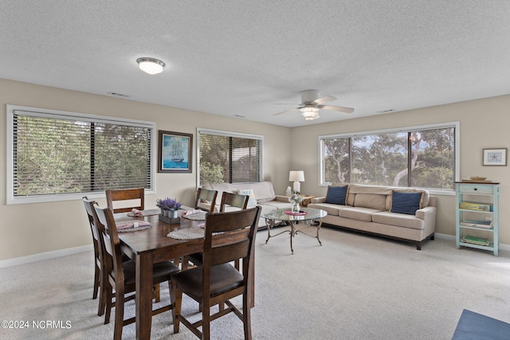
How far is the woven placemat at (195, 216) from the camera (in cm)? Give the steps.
Opposite edges: (182, 215), (205, 215)
Real size ≈ 22.6 cm
Size in the image = 205 - 182 = 23 px
Focal length ≈ 260 px
Depth = focal length × real size / size in the image = 260 × 22.6 / 23 = 255.5 cm
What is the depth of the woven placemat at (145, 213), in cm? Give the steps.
Opposite edges: (127, 213), (160, 212)
Real size ≈ 35.8 cm
Size in the image = √((160 - 127)² + (213 - 212)²) = 33 px
Depth = focal length × real size / size in the image = 260 × 35.8 / 33 = 282.1 cm
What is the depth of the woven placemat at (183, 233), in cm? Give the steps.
Opposite edges: (167, 236), (204, 231)
Real size ≈ 28.5 cm
Size in the image = √((204 - 167)² + (236 - 231)²) = 37 px
Depth = focal length × real size / size in the image = 260 × 28.5 / 37 = 200.3 cm
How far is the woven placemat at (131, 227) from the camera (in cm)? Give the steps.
Opposite edges: (116, 228), (151, 224)
Real size ≈ 29.1 cm
Size in the image = √((151 - 116)² + (228 - 224)²) = 35 px
Depth = focal length × real size / size in the image = 260 × 29.1 / 35 = 216.2 cm
